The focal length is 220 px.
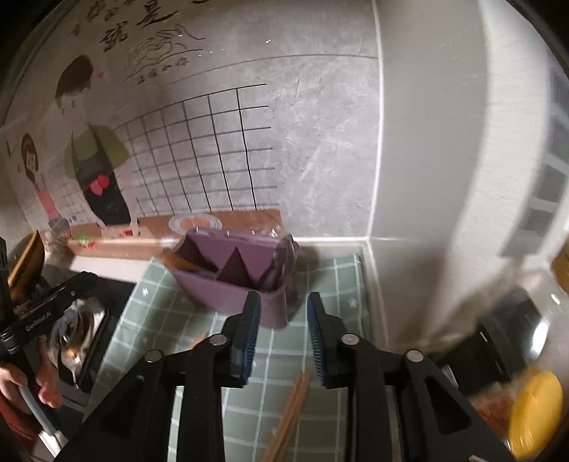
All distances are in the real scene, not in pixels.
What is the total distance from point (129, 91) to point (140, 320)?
1.315 ft

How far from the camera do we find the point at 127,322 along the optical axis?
1.053 feet

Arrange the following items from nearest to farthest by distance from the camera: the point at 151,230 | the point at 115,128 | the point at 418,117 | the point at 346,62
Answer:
the point at 418,117, the point at 346,62, the point at 115,128, the point at 151,230

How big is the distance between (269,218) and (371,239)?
0.174 metres

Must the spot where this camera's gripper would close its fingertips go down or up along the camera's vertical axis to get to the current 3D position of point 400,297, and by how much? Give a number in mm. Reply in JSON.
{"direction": "down", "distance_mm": 24}

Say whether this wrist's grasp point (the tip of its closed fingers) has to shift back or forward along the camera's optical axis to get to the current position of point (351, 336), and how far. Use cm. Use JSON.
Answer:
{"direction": "back", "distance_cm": 5.0}

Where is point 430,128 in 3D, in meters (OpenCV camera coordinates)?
(0.113, -0.087, 0.124)

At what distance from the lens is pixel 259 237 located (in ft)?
1.033

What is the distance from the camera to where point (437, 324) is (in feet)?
0.589

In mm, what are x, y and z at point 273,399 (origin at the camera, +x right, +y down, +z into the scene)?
(-13, 206, 231)

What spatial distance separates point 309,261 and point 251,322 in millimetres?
306

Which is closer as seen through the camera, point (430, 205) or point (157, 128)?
point (430, 205)

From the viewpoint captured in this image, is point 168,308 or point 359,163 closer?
point 359,163

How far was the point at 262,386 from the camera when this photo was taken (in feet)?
0.808

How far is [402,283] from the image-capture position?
20.7cm

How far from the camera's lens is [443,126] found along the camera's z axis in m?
0.105

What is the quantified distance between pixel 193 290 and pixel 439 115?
36.1 cm

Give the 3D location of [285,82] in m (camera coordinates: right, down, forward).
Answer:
(0.003, -0.195, 0.219)

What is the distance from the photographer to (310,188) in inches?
12.44

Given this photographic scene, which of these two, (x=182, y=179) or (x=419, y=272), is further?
(x=182, y=179)

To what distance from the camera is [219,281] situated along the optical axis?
0.860 feet

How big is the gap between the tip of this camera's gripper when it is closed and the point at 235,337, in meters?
0.054

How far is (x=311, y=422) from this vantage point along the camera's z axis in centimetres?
20.2

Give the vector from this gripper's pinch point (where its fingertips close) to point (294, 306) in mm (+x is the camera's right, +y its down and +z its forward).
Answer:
(17, 69, 211)

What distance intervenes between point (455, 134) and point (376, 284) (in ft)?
0.786

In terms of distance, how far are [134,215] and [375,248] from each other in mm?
469

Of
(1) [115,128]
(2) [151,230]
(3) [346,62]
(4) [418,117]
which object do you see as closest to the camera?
(4) [418,117]
